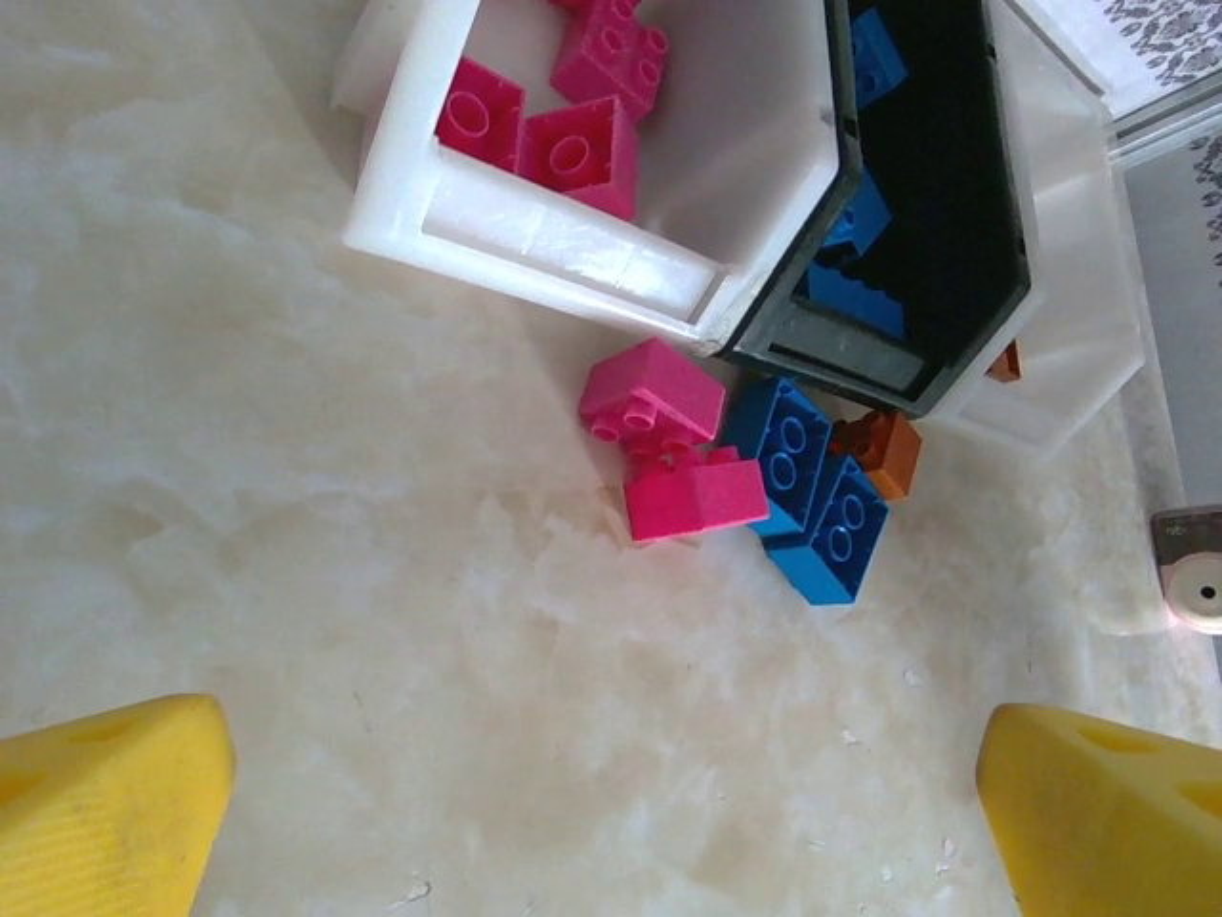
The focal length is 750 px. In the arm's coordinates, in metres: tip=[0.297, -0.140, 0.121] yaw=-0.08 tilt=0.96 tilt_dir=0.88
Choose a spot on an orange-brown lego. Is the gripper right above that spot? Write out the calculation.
Orange-brown lego: pixel (884, 444)
Going straight down, the gripper lands at: (309, 711)
Error right in the image ≈ 0.194 m
Error up in the image ≈ 0.095 m
Image right, in the arm's axes = (cos(yaw), sin(yaw)) = (cos(-0.08), sin(-0.08)) = (0.997, -0.080)
Image up, in the arm's axes = (-sin(yaw), cos(yaw)) = (0.080, 0.997)
Move = error right × image right + error up × image up = 0.194 × (0.997, -0.080) + 0.095 × (0.080, 0.997) = (0.201, 0.079) m
Target = tip + move = (0.297, -0.140) + (0.201, 0.079) = (0.498, -0.061) m
Length of the move = √(0.201² + 0.079²) = 0.216 m
Lined up (within 0.02 m)? 0.216 ≥ 0.02, so no
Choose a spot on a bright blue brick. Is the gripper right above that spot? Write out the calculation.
Bright blue brick: pixel (774, 425)
Going straight down, the gripper lands at: (309, 711)
Error right in the image ≈ 0.144 m
Error up in the image ≈ 0.096 m
Image right, in the arm's axes = (cos(yaw), sin(yaw)) = (cos(-0.08), sin(-0.08)) = (0.997, -0.080)
Image up, in the arm's axes = (-sin(yaw), cos(yaw)) = (0.080, 0.997)
Move = error right × image right + error up × image up = 0.144 × (0.997, -0.080) + 0.096 × (0.080, 0.997) = (0.151, 0.084) m
Target = tip + move = (0.297, -0.140) + (0.151, 0.084) = (0.448, -0.056) m
Length of the move = √(0.151² + 0.084²) = 0.173 m
Lined up (within 0.02 m)? 0.173 ≥ 0.02, so no
